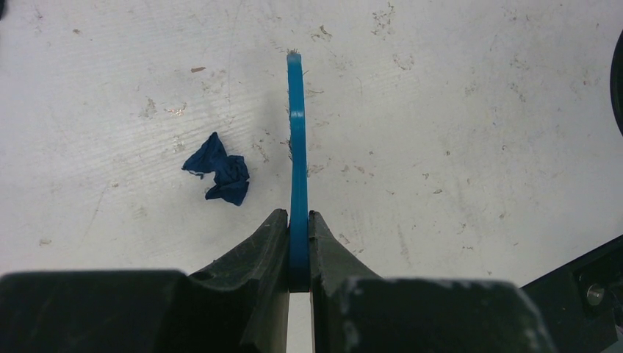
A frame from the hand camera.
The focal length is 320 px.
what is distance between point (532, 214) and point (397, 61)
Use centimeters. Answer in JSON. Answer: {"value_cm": 25.7}
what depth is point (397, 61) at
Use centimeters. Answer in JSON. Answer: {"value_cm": 33.4}
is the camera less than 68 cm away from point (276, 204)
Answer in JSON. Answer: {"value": true}
